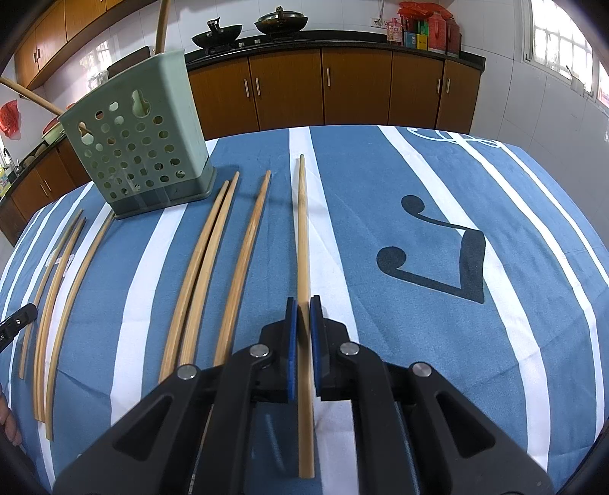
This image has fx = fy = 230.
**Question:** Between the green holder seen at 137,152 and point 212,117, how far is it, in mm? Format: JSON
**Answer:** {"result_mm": 1185}

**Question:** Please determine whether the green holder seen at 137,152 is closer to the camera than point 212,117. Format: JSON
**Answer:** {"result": true}

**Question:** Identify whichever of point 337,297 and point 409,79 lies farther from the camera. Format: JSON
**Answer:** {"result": "point 409,79"}

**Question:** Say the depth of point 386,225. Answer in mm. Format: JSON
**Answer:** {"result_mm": 169}

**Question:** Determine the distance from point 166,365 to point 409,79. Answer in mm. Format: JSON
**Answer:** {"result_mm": 1569}

